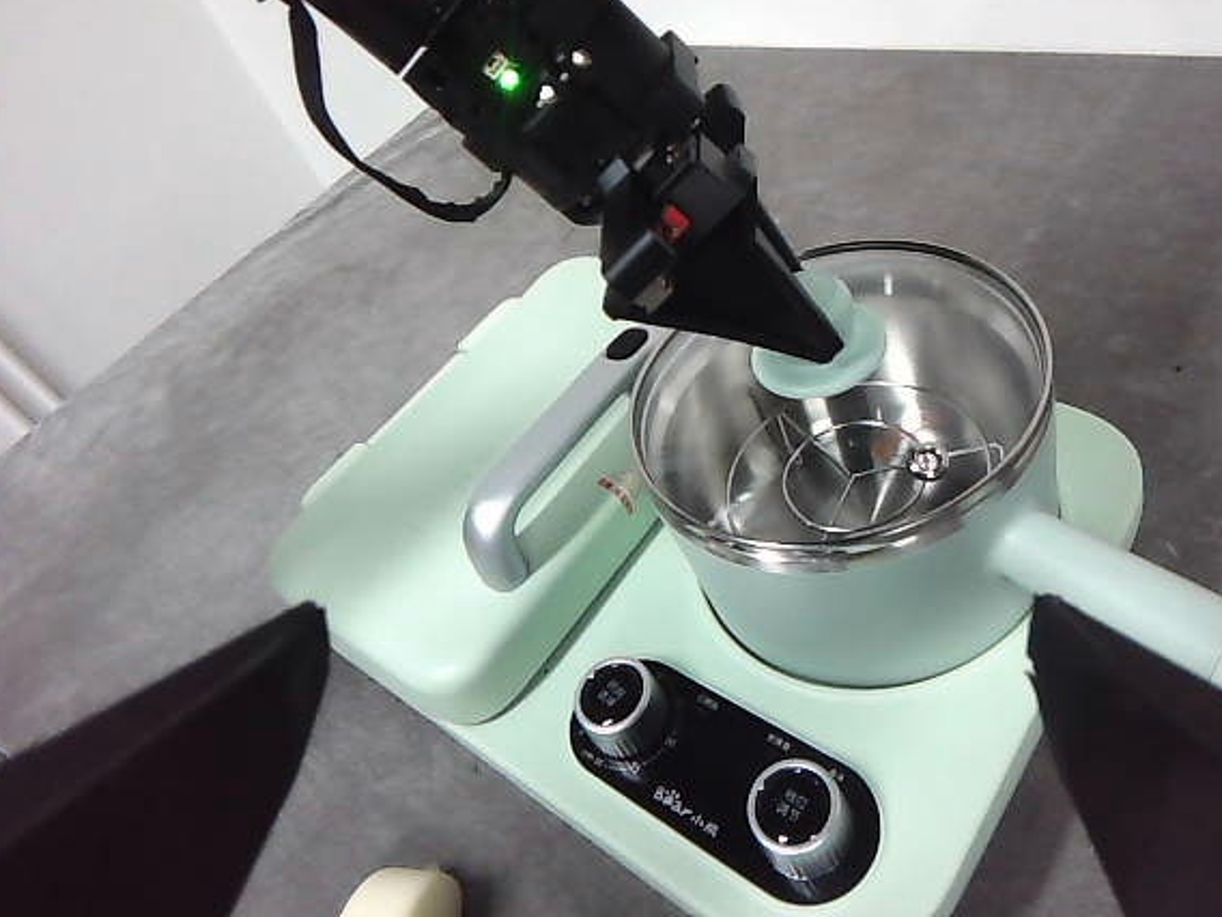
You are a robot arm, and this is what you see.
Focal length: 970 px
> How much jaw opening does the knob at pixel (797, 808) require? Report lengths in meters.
0.031 meters
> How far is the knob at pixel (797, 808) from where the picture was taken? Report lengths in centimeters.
About 32.6 centimeters.
